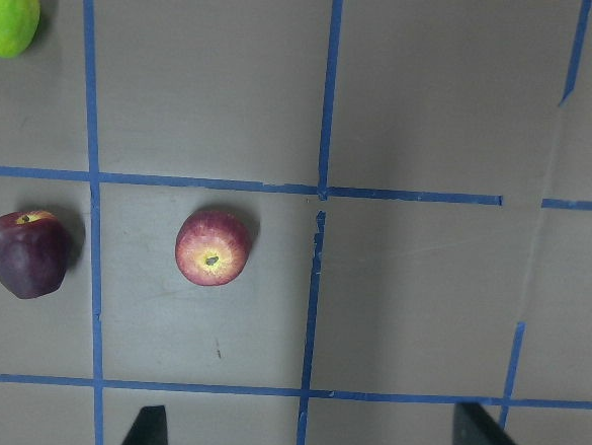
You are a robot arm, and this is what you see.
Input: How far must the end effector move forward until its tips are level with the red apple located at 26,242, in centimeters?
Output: Looks like 28.6 cm.
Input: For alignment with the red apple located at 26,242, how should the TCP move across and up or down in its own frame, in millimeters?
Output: It's 245 mm to the left and 27 mm up.
